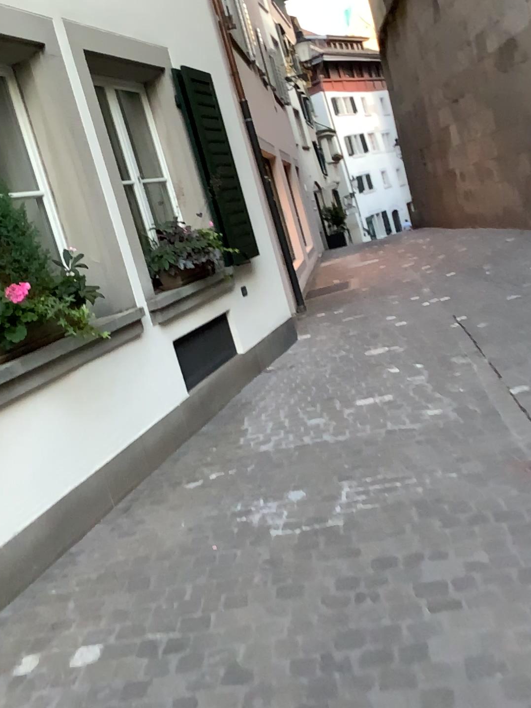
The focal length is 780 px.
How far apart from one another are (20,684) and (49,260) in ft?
6.84

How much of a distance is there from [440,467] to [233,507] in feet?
3.11

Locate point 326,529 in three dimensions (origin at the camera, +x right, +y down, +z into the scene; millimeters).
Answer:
(241, 697, 3145)

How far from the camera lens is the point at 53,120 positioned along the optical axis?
13.9ft

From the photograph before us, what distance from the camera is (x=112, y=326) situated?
4369 millimetres

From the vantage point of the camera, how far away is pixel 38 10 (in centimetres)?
407

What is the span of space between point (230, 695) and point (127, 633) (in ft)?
1.94

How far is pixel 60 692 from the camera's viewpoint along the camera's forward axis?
2412mm

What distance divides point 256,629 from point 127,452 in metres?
1.79

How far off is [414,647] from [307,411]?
2727 mm

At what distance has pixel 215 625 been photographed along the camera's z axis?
261 cm

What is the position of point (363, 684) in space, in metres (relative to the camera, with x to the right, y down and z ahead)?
(0.26, 0.88, 2.14)

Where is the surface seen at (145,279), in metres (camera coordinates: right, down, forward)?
(-0.73, -0.46, 4.73)

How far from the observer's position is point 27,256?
3641 mm

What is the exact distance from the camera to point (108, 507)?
12.8 feet

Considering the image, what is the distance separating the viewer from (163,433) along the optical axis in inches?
180

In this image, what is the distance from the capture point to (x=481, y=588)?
2475mm

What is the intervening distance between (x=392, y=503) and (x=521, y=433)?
86 cm
